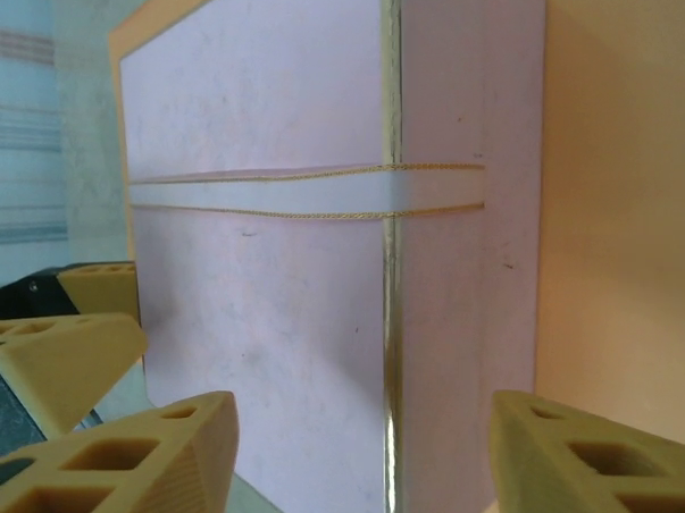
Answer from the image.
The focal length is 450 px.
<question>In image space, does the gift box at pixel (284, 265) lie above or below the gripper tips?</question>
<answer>above</answer>
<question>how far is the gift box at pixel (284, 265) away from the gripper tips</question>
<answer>40mm</answer>
